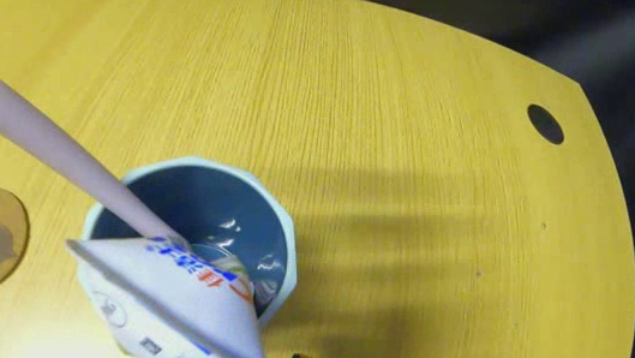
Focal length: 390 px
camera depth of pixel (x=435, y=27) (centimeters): 39.7
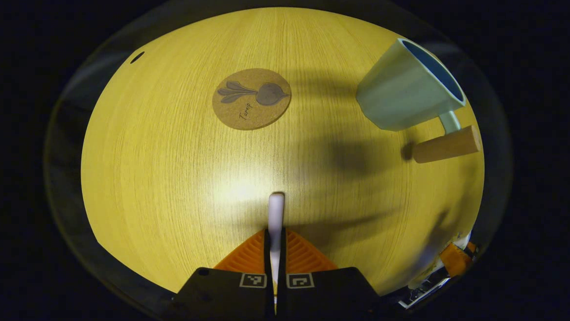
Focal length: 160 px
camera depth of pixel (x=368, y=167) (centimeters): 13.8
